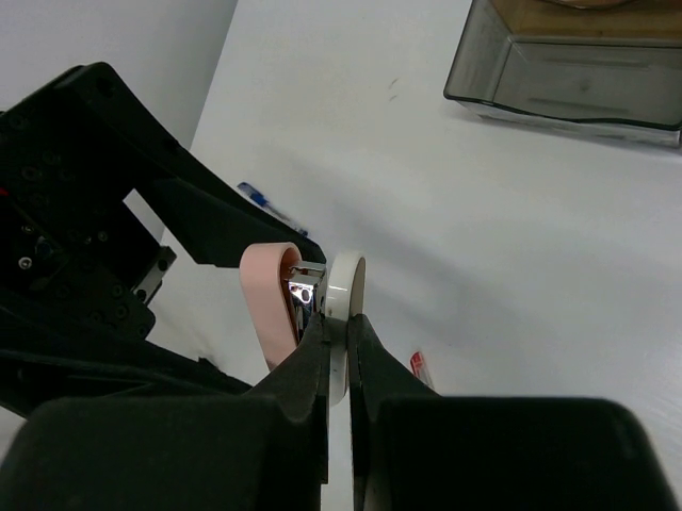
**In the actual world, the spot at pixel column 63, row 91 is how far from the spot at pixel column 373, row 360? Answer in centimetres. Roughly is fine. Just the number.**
15

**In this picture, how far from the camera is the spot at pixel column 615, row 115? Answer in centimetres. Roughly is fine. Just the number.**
30

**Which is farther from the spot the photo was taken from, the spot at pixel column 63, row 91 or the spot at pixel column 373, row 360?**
spot at pixel column 63, row 91

